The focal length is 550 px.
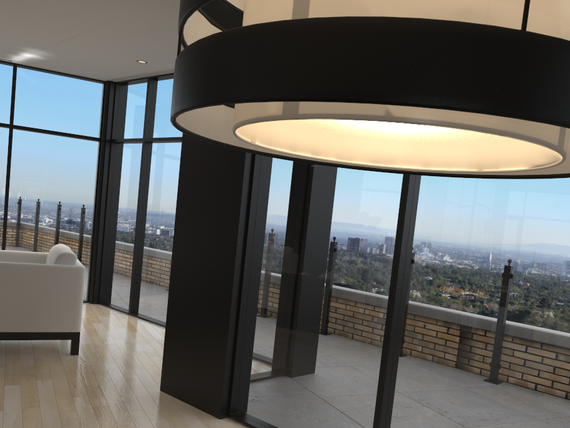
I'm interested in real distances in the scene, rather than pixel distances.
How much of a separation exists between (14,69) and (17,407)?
4476 mm

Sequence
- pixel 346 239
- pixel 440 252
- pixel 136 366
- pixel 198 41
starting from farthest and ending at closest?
1. pixel 136 366
2. pixel 346 239
3. pixel 440 252
4. pixel 198 41

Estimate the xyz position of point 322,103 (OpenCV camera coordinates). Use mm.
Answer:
(35, -102, 522)

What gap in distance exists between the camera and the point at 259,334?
3418 millimetres

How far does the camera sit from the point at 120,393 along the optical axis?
12.3 feet

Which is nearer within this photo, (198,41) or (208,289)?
(198,41)

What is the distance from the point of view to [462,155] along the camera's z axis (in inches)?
26.7

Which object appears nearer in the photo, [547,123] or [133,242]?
[547,123]

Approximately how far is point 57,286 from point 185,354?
56.9 inches

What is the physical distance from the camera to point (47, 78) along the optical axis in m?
6.69

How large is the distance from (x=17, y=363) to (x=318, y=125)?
14.2ft

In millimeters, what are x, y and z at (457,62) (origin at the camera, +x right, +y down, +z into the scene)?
(129, -113, 424)

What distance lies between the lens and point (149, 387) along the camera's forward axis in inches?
154

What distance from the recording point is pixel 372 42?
433mm

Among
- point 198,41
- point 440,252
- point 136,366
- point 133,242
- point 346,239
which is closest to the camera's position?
point 198,41

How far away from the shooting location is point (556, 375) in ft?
7.36

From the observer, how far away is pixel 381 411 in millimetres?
2726

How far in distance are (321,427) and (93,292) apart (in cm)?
462

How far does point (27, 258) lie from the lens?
17.1ft

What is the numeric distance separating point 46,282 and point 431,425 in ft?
10.7

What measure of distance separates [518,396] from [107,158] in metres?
5.74

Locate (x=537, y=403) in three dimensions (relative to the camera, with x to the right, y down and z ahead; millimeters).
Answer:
(1076, 806, 2279)

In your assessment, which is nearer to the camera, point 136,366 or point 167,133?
point 136,366
